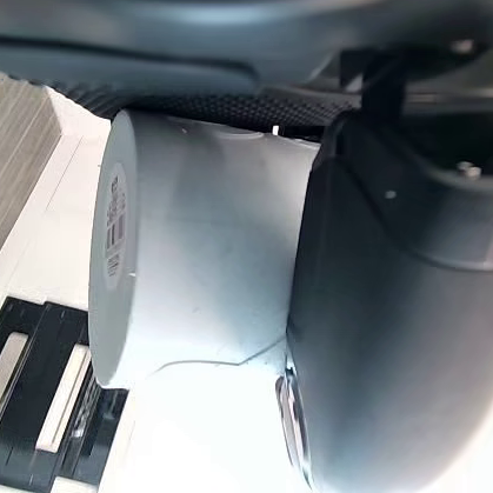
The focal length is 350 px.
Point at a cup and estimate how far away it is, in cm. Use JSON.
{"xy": [187, 259], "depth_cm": 7.0}
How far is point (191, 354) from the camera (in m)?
0.072
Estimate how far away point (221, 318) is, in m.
0.070
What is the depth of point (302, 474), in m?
0.069
